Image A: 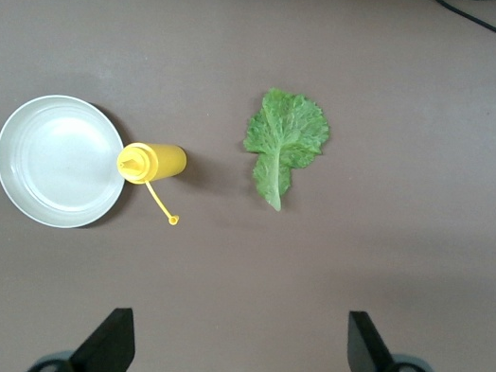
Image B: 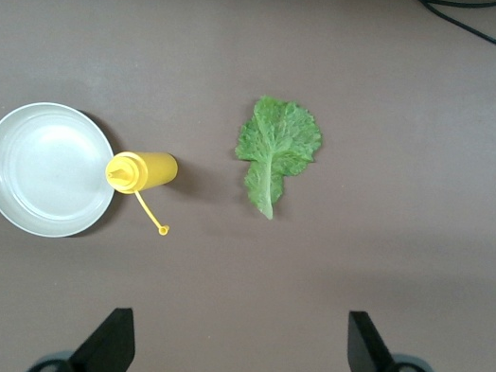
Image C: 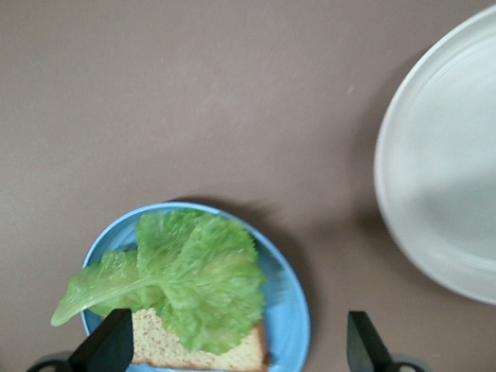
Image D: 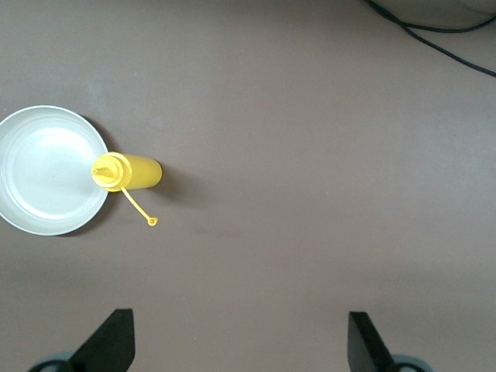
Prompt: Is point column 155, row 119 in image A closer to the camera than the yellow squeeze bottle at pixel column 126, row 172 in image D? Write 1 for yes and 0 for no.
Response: 0

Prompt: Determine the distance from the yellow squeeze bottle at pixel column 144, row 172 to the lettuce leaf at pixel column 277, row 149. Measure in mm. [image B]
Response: 193

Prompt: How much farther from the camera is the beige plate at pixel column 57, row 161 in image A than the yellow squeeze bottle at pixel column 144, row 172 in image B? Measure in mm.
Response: 153

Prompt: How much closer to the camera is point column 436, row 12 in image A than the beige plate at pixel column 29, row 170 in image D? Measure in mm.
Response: 83

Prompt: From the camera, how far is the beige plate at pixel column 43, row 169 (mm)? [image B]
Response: 572

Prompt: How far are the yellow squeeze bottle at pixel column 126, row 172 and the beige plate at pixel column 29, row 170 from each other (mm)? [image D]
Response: 253

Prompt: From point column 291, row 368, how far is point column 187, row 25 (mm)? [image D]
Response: 575

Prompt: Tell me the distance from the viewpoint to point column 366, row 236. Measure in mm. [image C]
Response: 278

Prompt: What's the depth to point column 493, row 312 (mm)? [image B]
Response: 546

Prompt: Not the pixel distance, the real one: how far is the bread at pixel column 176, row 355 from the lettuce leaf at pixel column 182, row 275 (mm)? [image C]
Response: 92

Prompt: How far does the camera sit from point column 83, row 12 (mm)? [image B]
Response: 549

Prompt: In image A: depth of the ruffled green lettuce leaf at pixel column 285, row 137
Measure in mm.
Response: 530

